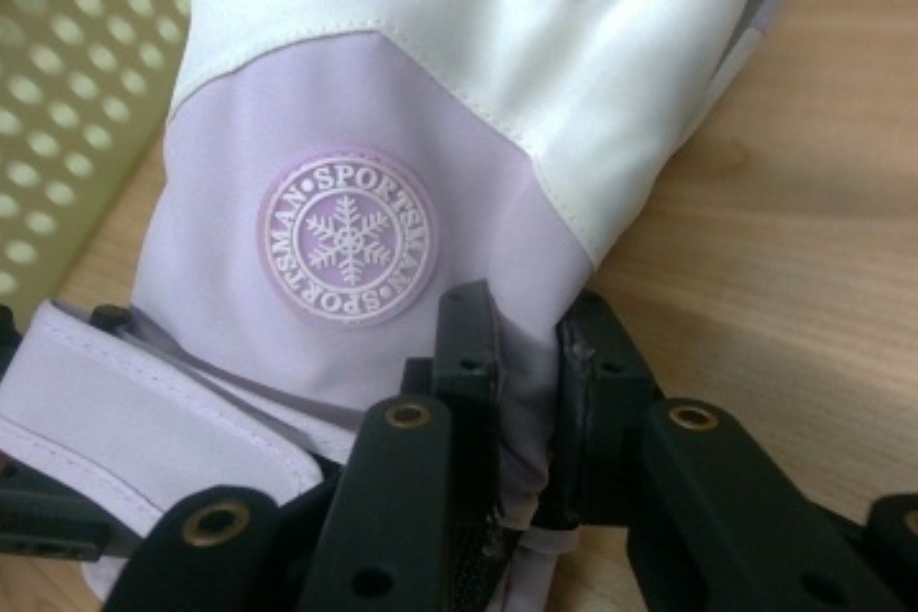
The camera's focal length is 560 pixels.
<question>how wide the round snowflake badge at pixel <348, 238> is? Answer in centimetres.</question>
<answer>It measures about 2.7 centimetres.</answer>
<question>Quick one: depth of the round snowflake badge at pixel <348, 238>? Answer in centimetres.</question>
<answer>9.0 centimetres or so.</answer>
